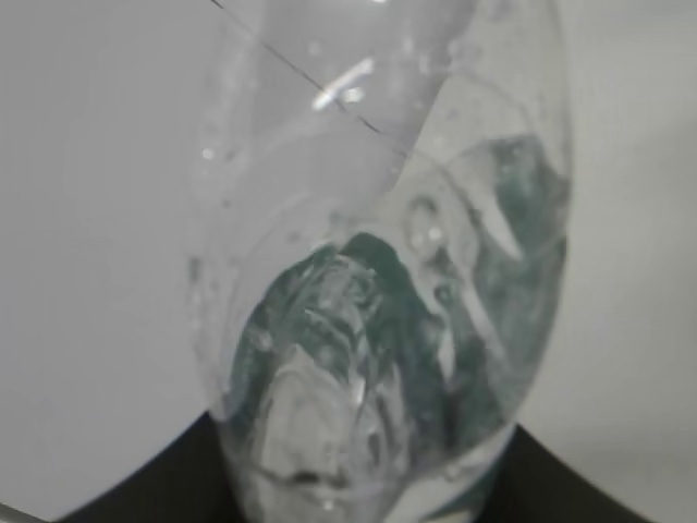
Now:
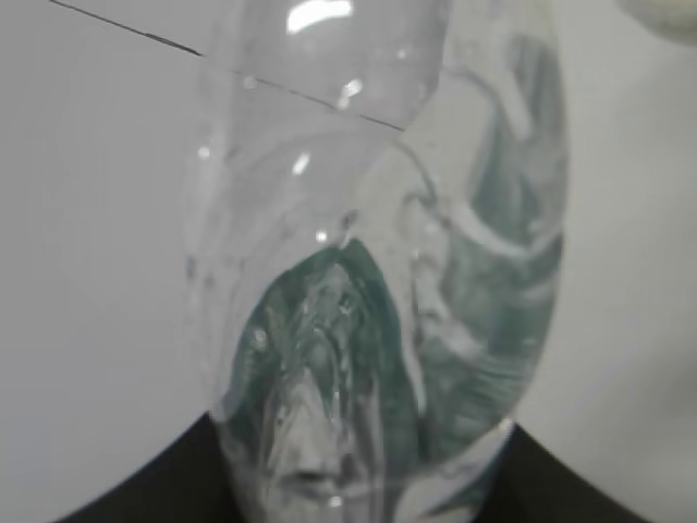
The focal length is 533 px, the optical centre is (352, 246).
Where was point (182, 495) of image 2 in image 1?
on the gripper
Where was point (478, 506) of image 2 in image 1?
on the gripper
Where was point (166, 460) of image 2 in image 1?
on the gripper
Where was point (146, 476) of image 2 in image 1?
on the gripper
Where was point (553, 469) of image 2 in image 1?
on the gripper
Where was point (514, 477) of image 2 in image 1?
on the gripper
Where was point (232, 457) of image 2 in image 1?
on the gripper
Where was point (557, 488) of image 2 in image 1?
on the gripper
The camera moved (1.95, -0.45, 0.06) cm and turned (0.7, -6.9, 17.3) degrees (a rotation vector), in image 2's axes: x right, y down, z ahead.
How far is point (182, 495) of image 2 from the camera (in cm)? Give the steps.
Match in image 1: it moves with the camera, so can't triangulate
Depth ≈ 6.9 cm
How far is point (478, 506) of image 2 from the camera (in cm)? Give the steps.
Match in image 1: it moves with the camera, so can't triangulate
Depth ≈ 8.2 cm
